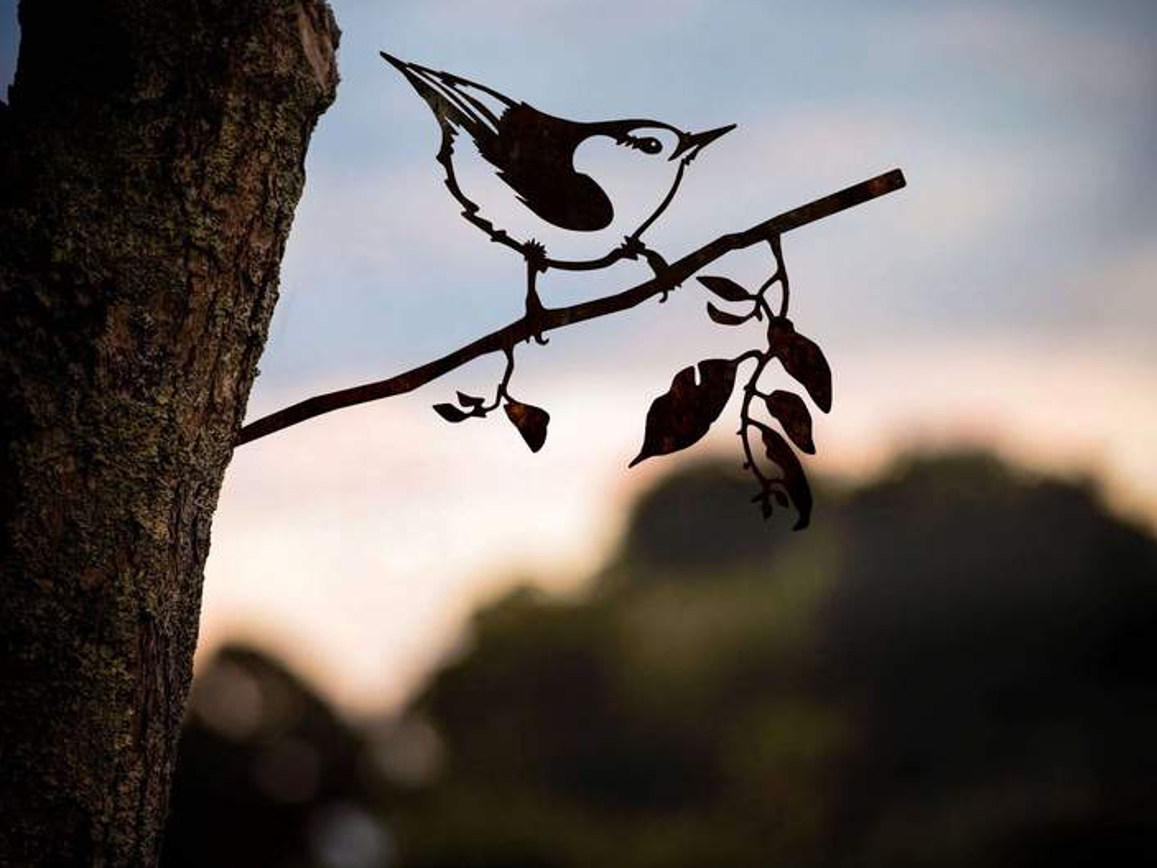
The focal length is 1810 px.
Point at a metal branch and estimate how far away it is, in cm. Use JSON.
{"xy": [575, 312], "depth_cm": 66.6}
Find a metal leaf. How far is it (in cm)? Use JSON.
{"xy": [687, 409], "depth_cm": 66.1}
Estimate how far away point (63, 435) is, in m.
0.583
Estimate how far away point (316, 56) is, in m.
0.613
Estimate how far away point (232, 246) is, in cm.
60.2
